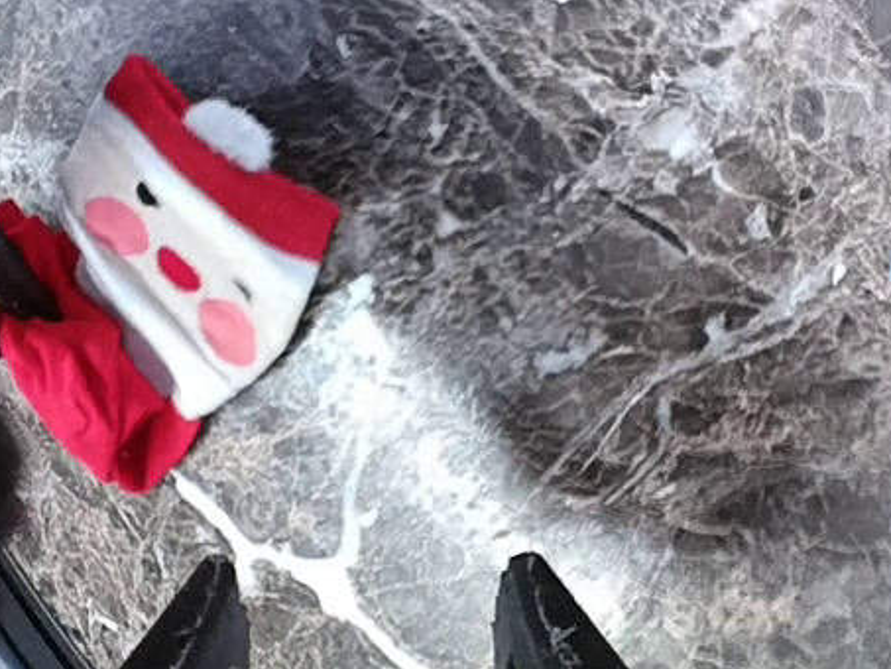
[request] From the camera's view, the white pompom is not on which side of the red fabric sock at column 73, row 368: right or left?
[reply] left
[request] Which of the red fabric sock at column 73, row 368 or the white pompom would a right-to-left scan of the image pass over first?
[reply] the white pompom
